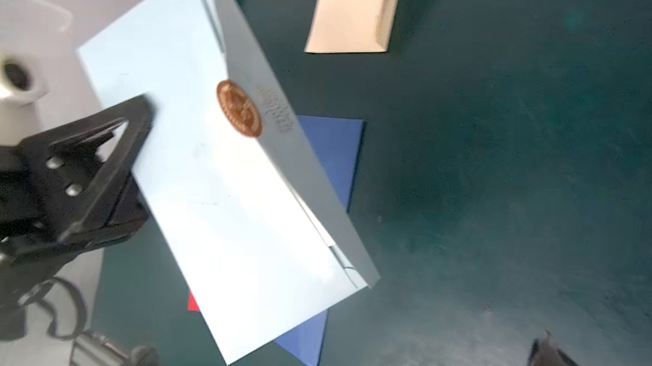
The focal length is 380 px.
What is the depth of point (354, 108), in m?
0.37
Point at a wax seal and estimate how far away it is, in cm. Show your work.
Location: (240, 116)
Edge pixels: (221, 82), (257, 136)
Size in the image = √((257 − 221)² + (136 − 82)²) = 65 px
Physical size ≈ 3.3 cm
Depth = focal length × physical size / size in the image = 380 × 3.3 / 65 = 19.3 cm
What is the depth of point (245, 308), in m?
0.21
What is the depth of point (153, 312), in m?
0.53
